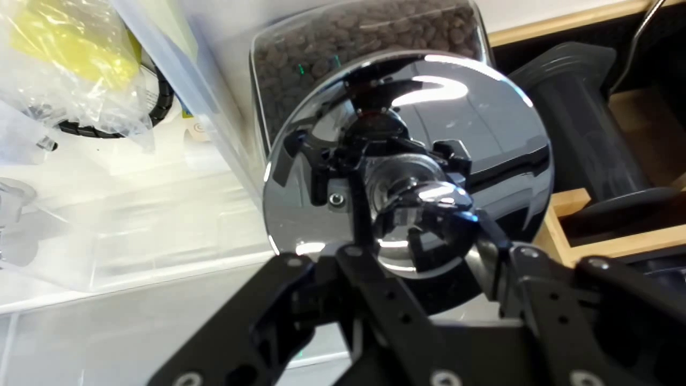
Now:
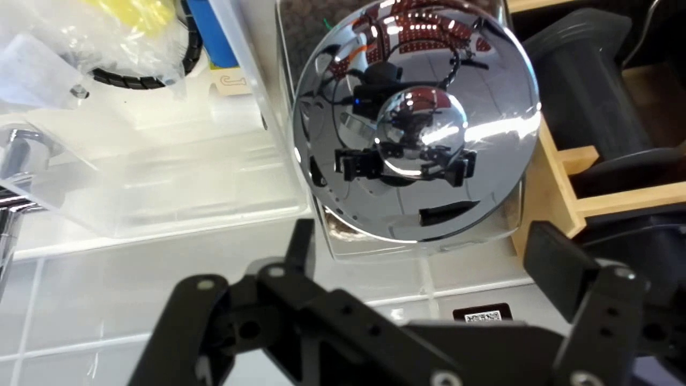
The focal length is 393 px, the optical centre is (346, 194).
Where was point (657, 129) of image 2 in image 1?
[648, 156]
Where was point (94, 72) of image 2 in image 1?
[61, 124]
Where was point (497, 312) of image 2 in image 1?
hidden
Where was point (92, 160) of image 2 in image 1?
[67, 207]
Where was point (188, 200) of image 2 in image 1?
[167, 246]
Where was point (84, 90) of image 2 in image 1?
[51, 143]
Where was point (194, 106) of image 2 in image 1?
[170, 151]
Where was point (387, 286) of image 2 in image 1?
hidden
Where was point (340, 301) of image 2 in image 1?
on the gripper
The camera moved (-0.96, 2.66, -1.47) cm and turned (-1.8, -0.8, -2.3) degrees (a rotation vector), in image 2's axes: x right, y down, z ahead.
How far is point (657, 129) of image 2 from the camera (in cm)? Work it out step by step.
Match in image 1: (648, 156)
Lens distortion: small
Without the rotation = (648, 156) rotated by (1.8, 0.8, 2.3) degrees = (659, 155)
Disparity in y = 155 - 129 = 26 px
Pixels from centre = 155 - 194 = -39 px
Depth = (focal length · move down - pixels from centre · move ahead) / disparity = (393 · 2.66 - (-39) · (-1.47)) / 26 = (1045.38 - 57.33) / 26 = 988.05 / 26 = 38.0 cm
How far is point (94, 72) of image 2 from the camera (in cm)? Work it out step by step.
Match in image 1: (61, 124)
Lens distortion: small
Without the rotation = (61, 124) rotated by (1.8, 0.8, 2.3) degrees = (71, 101)
Disparity in y = 101 - 72 = 29 px
Pixels from centre = 101 - 194 = -93 px
Depth = (focal length · move down - pixels from centre · move ahead) / disparity = (393 · 2.66 - (-93) · (-1.47)) / 29 = (1045.38 - 136.71) / 29 = 908.67 / 29 = 31.3 cm
